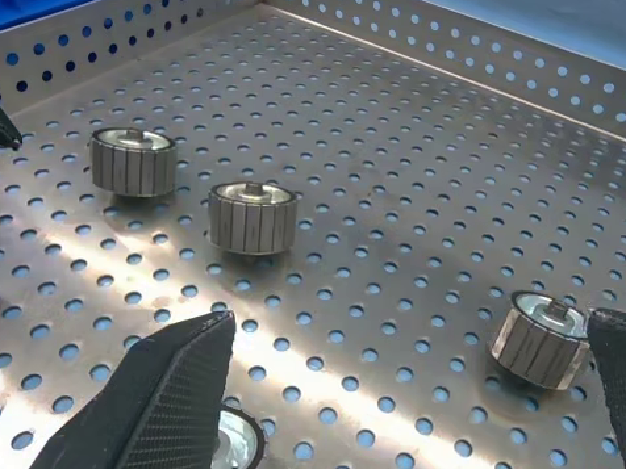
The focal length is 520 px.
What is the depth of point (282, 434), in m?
0.19
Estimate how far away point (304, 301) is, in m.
0.23
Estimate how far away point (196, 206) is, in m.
0.27
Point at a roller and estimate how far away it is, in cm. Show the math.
Position in the image: (541, 338)
Edge pixels: (504, 324), (586, 360)
Span in pixels = sqrt((586 - 504)^2 + (360 - 324)^2) = 90 px
Actual span: about 3.3 cm
Distance = focal length * actual span / span in pixels = 520 * 3.3 / 90 = 19.1 cm
